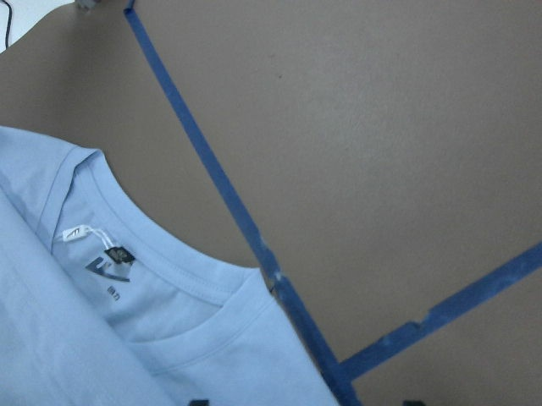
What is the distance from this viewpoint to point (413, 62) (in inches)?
10.06

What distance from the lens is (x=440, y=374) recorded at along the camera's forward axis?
186 millimetres

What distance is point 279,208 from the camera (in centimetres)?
24.2

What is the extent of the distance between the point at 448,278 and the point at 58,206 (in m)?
0.265

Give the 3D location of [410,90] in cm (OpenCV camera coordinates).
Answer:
(8.8, -7.1, 24.9)

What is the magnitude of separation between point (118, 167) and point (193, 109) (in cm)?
6.9

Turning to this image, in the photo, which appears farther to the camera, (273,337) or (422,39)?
(422,39)

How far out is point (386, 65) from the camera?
0.260m

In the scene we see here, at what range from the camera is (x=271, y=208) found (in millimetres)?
243

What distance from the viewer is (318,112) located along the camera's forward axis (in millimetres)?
261

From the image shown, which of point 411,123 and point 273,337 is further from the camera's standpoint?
point 411,123

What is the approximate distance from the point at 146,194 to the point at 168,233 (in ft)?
0.119

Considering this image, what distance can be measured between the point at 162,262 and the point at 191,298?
0.032 meters

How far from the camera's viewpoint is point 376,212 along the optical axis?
0.224 meters

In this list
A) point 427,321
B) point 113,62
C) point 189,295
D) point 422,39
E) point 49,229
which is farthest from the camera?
point 113,62

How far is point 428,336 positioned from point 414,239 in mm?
50

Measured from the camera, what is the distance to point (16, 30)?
1.924 ft

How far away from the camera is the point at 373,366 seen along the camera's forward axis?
0.195 metres

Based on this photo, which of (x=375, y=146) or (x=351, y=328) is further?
(x=375, y=146)

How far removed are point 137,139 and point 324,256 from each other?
168mm

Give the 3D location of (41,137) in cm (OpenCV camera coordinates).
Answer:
(-18.9, -5.3, 32.1)

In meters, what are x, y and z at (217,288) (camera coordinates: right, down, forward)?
(-0.032, 0.051, 0.231)

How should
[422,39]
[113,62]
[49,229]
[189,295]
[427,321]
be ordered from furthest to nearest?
[113,62] → [49,229] → [422,39] → [189,295] → [427,321]
